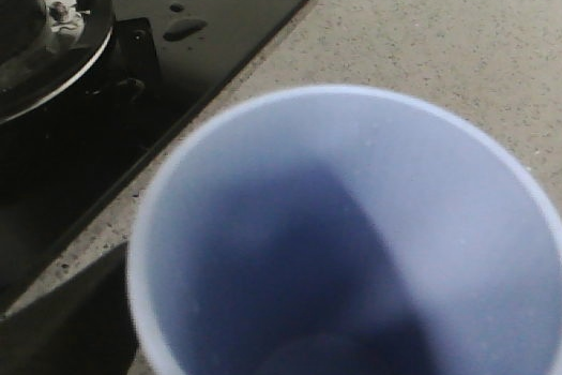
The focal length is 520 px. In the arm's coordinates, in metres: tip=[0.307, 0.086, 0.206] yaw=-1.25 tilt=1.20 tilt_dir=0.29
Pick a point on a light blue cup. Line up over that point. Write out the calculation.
Light blue cup: pixel (340, 245)
Going straight down, the gripper lands: below the picture
Error right in the picture ~ -0.001 m
Error up in the picture ~ 0.025 m
Picture right, in the arm's axes = (cos(yaw), sin(yaw)) = (cos(-1.25), sin(-1.25)) = (0.315, -0.949)
Picture up, in the arm's axes = (-sin(yaw), cos(yaw)) = (0.949, 0.315)
Move = error right * picture right + error up * picture up = -0.001 * (0.315, -0.949) + 0.025 * (0.949, 0.315) = (0.023, 0.009) m
Goal = tip + move = (0.307, 0.086) + (0.023, 0.009) = (0.330, 0.095) m
Distance to move = sqrt(0.023**2 + 0.009**2) = 0.025 m
Already lined up (within 0.02 m)? 0.025 >= 0.02, so no
